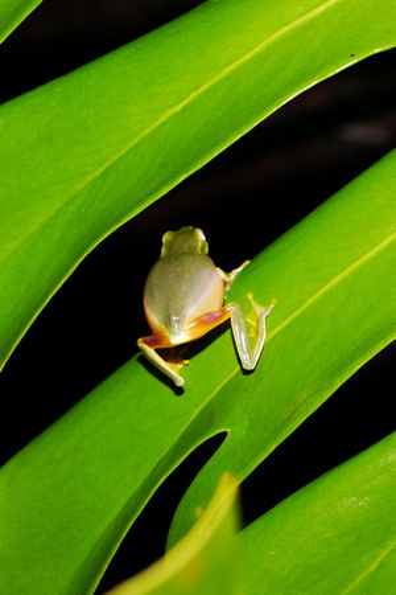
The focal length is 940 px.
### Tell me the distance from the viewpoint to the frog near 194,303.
11.8 in

